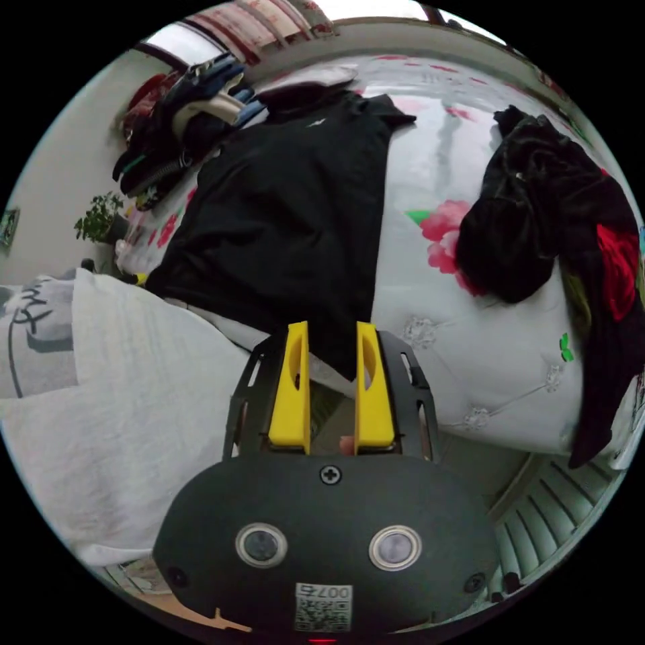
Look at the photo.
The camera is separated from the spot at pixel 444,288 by seventeen centimetres.
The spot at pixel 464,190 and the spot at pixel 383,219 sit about thirteen centimetres from each other.
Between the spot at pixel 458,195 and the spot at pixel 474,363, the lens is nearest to the spot at pixel 474,363.
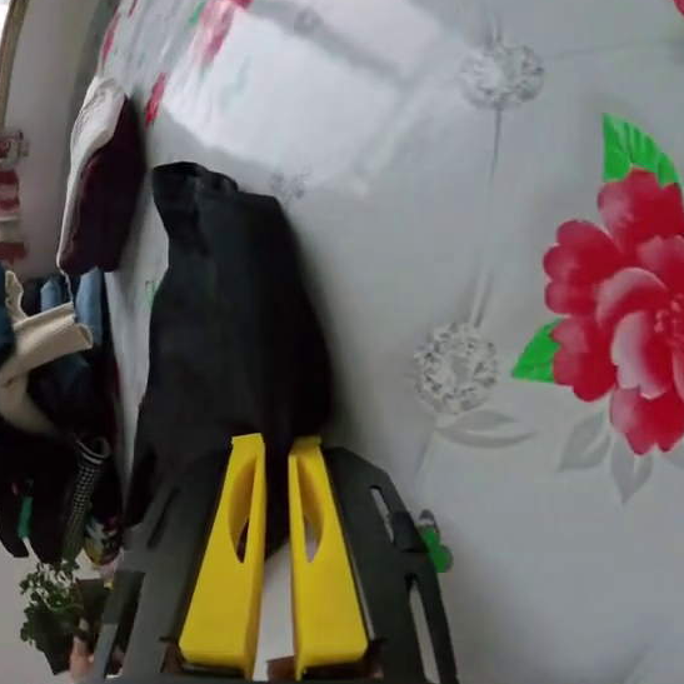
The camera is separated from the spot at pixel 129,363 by forty-eight centimetres.
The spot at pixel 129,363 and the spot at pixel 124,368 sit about five centimetres from each other.
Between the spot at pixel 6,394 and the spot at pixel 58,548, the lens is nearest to the spot at pixel 6,394.
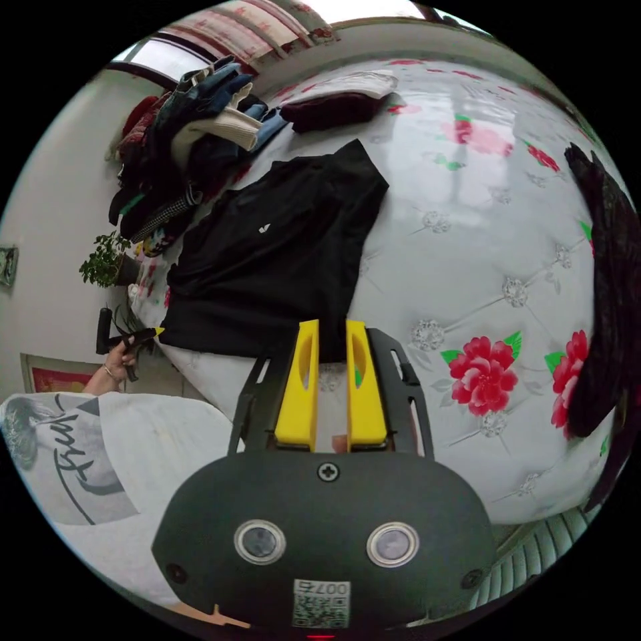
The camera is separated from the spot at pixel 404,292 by nineteen centimetres.
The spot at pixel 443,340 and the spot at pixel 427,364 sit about three centimetres from each other.
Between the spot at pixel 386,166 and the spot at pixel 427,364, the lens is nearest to the spot at pixel 427,364.
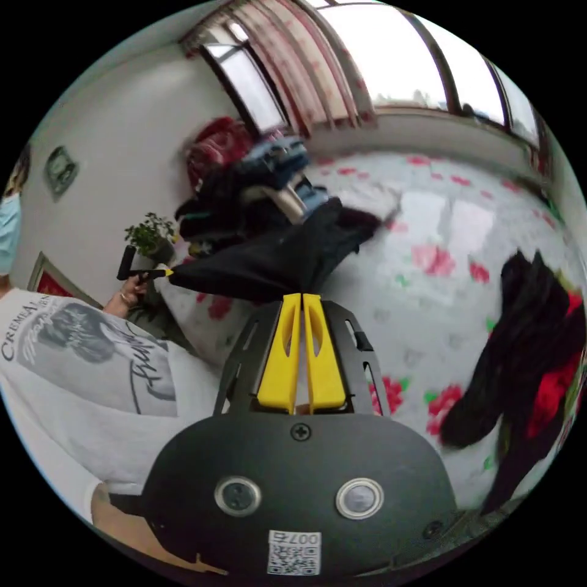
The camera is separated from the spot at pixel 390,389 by twenty-nine centimetres.
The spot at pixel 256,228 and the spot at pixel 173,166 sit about one hundred forty-two centimetres from each other.
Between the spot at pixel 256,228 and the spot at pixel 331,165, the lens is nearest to the spot at pixel 256,228.
